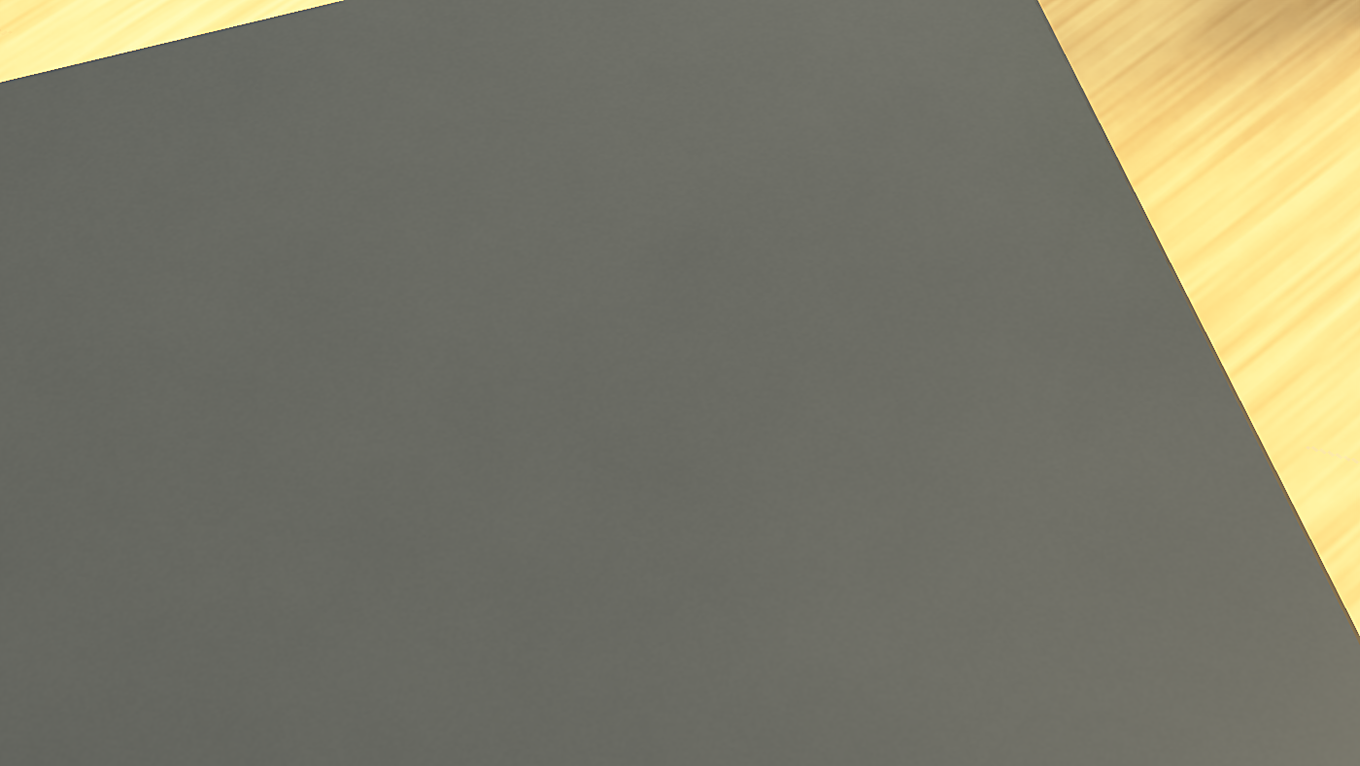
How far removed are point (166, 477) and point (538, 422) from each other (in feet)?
0.14

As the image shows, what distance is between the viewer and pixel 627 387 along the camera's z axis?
36.4cm

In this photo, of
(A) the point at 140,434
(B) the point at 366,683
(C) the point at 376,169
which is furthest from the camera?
(C) the point at 376,169

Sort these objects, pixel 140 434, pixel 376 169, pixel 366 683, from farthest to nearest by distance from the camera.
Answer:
pixel 376 169
pixel 140 434
pixel 366 683

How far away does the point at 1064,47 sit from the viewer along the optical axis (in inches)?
17.28

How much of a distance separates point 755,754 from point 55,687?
79mm

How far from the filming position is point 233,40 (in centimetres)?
40.1

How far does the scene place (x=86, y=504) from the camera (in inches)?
14.07

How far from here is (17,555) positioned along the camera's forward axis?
1.160 ft

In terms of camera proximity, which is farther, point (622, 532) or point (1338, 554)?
point (1338, 554)

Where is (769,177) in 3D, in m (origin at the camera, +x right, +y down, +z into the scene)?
(0.011, -0.026, 0.383)

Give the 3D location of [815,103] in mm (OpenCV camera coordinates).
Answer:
(17, -36, 390)

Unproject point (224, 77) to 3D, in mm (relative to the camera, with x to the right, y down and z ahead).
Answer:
(-59, -40, 397)

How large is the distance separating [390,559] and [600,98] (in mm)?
74

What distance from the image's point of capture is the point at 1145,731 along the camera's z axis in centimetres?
33.4

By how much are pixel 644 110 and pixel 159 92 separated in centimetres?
6.3

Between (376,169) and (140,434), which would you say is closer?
(140,434)

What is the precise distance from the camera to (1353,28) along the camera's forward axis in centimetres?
43.9

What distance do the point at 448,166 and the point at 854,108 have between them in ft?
0.17

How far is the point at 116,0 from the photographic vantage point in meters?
0.45

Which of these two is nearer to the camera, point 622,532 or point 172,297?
point 622,532

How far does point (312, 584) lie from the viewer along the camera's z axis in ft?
1.15
